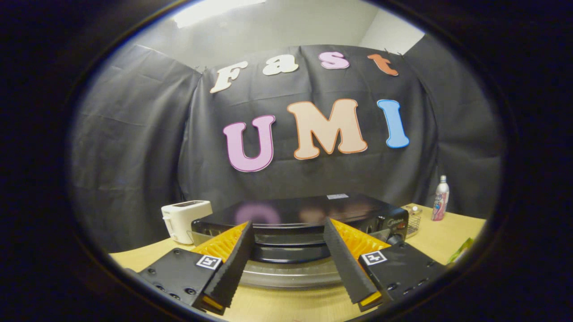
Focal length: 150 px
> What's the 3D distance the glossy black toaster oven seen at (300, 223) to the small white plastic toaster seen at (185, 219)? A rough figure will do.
~46 centimetres
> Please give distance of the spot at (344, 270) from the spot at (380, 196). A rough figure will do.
~70 centimetres
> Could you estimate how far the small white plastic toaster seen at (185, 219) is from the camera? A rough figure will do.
~39 centimetres
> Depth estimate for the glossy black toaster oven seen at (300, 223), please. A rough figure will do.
~19 centimetres
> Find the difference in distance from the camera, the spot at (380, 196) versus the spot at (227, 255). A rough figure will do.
~54 centimetres
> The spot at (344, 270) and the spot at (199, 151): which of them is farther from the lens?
the spot at (199, 151)
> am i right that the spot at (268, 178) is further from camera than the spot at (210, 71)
no
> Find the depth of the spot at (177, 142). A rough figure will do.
~72 centimetres
